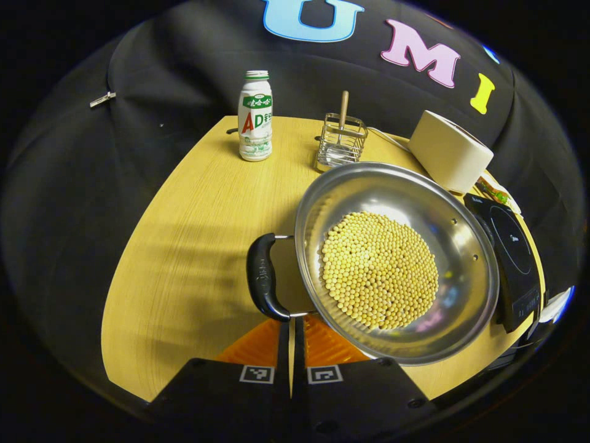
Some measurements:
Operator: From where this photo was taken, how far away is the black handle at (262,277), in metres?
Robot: That's 0.124 m.
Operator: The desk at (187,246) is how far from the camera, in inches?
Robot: Somewhere near 8.6 in.
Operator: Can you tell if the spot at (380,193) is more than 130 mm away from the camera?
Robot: yes
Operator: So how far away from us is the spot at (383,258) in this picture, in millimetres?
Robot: It's roughly 230 mm from the lens.
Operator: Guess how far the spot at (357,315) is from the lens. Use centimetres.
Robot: Approximately 18.0 cm.
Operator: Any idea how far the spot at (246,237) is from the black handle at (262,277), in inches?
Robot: That's roughly 4.9 in.
